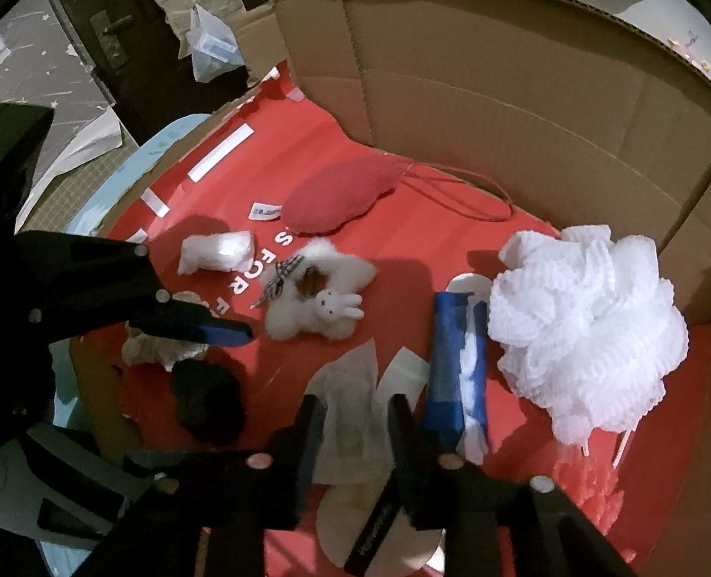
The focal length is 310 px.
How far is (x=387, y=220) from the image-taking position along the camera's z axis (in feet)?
0.613

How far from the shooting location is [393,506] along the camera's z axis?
0.101 m

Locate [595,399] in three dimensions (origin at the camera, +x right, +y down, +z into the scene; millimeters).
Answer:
(82, 35, 77)

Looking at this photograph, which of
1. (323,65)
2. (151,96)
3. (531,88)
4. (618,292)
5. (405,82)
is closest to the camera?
(618,292)

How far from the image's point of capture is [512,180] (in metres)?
0.166

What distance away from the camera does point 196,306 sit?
0.428 feet

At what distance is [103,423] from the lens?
0.117 meters

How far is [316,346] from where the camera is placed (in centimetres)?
15.2

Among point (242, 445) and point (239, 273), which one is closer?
point (242, 445)

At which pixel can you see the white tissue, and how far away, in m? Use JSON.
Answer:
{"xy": [352, 409], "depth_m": 0.126}

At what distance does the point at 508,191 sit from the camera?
0.174 metres

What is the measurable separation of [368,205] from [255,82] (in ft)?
0.459

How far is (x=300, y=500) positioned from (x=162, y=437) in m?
0.115

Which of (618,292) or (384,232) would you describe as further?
(384,232)

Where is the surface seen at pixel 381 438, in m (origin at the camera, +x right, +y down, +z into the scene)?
(0.011, 0.062, 0.119)

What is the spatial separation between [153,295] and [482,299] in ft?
0.486

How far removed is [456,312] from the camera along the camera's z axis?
0.136m

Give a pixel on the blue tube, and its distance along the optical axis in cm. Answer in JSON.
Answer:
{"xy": [453, 358], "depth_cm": 12.5}

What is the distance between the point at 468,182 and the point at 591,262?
0.402ft
